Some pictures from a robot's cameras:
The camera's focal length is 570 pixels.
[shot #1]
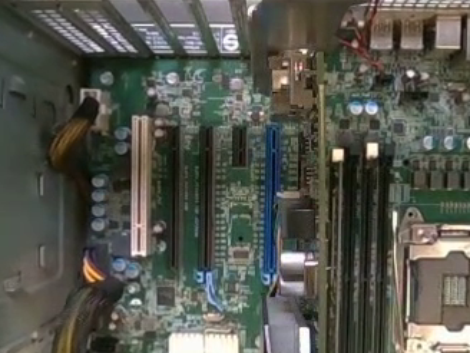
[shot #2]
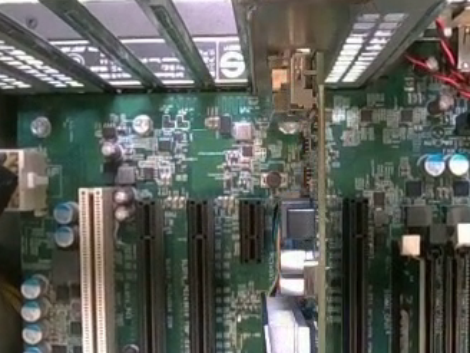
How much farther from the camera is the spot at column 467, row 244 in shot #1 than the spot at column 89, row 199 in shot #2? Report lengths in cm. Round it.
13
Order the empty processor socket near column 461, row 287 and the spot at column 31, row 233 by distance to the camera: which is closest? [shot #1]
spot at column 31, row 233
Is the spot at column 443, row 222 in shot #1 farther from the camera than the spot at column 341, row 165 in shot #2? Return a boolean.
true
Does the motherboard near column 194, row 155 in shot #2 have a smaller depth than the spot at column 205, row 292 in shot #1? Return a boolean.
true
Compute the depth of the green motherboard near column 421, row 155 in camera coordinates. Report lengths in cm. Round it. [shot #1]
35
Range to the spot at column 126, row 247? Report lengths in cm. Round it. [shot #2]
23
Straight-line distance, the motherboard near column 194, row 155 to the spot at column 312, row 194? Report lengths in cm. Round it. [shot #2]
5
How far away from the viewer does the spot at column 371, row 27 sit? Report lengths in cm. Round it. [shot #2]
14
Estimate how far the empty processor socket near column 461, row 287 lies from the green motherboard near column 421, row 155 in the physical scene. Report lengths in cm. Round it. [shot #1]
9
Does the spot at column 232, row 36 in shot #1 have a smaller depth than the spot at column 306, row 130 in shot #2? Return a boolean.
false
